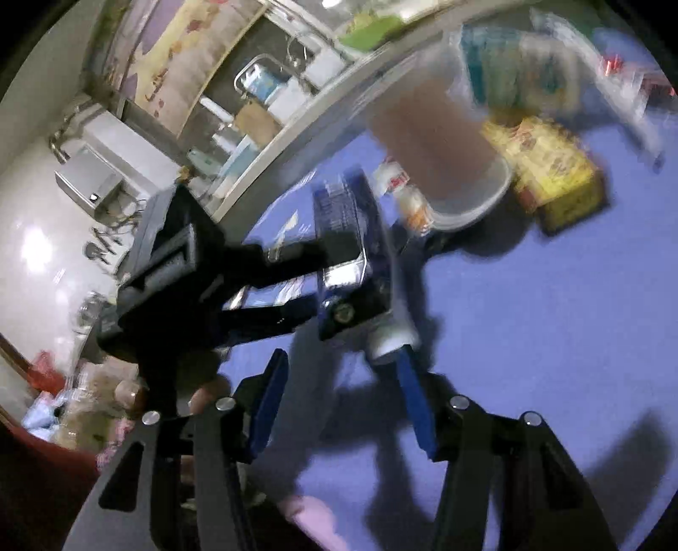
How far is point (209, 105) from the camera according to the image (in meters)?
1.075

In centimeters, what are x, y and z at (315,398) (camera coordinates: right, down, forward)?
(-2.1, 8.2, 18.9)

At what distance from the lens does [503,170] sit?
11.7 centimetres

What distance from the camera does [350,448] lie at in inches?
5.56

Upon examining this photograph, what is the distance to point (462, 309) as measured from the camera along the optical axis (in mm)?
142

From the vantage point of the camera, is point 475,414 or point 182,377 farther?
point 182,377

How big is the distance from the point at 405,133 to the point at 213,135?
65.01 inches

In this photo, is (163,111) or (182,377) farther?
(163,111)

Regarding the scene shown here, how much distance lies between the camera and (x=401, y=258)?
20.6 cm

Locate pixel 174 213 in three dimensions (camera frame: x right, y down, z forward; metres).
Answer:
(-0.099, -0.046, 0.125)

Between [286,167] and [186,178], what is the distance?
1.205 m

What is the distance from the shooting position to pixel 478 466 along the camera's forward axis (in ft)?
0.159

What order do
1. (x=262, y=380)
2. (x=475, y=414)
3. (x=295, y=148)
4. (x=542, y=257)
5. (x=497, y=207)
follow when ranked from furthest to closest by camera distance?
1. (x=295, y=148)
2. (x=497, y=207)
3. (x=542, y=257)
4. (x=262, y=380)
5. (x=475, y=414)

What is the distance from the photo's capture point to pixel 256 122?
1.084m

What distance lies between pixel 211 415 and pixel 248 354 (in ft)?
0.870

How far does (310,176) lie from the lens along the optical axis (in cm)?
60.4

